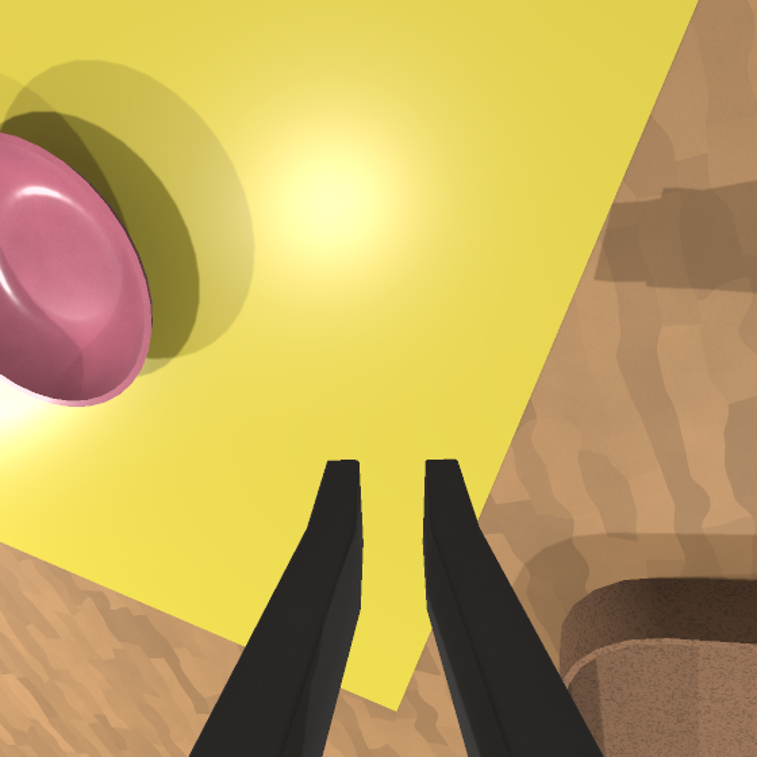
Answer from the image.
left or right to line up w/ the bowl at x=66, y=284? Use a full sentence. To bring the tool in line with the bowl at x=66, y=284, nudge it left.
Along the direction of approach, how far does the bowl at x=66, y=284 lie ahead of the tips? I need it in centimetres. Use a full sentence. The along-axis distance from the fingertips to the bowl at x=66, y=284 works out to 15.1 cm.
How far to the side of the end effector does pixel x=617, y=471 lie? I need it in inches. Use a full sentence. Centering the tool tip on pixel x=617, y=471 calls for a sideways translation of 3.4 in to the right.
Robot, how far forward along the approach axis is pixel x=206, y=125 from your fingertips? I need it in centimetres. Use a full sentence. Depth-wise, along the approach, pixel x=206, y=125 lies in front of the fingers by 14.4 cm.
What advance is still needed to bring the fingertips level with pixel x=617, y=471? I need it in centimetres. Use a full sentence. To be level with pixel x=617, y=471, the gripper must still advance 8.7 cm.
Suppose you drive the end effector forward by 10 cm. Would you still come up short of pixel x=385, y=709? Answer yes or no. No
